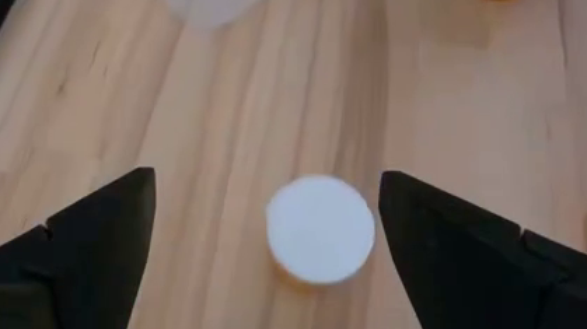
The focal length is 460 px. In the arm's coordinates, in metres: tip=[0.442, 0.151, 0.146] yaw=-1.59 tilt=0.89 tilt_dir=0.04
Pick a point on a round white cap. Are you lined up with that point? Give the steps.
Round white cap: pixel (321, 223)
Where the gripper would land if it went straight down: (278, 271)
Gap right in the picture: about 0.019 m
Gap up in the picture: about 0.018 m
Picture right, in the arm's axes = (cos(yaw), sin(yaw)) = (cos(-1.59), sin(-1.59)) = (-0.019, -1.000)
Picture up, in the arm's axes = (-sin(yaw), cos(yaw)) = (1.000, -0.019)
Move = gap right * picture right + gap up * picture up = 0.019 * (-0.019, -1.000) + 0.018 * (1.000, -0.019) = (0.018, -0.019) m
New position = tip + move = (0.442, 0.151) + (0.018, -0.019) = (0.460, 0.132) m
Length of the move = sqrt(0.018^2 + (-0.019)^2) = 0.026 m
Lined up (within 0.02 m)? 0.026 >= 0.02, so no
